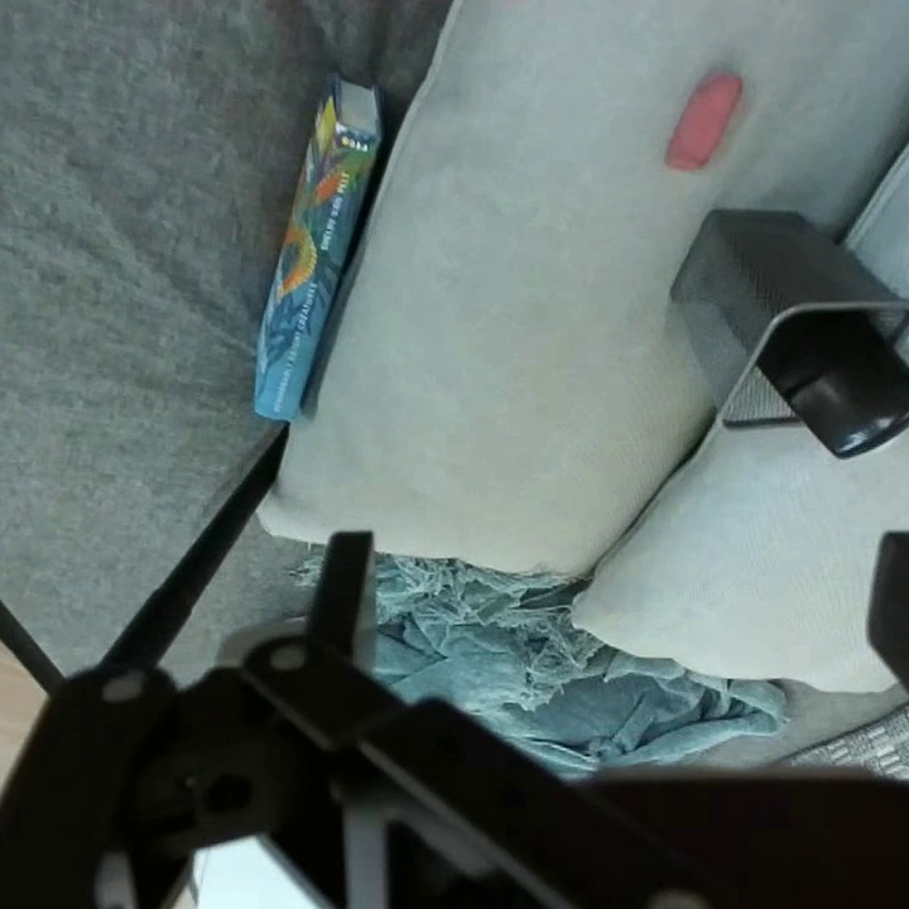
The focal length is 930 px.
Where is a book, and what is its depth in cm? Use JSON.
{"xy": [347, 136], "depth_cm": 62.0}
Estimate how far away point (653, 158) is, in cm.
52.9
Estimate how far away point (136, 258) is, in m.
0.812
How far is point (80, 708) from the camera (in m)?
0.103
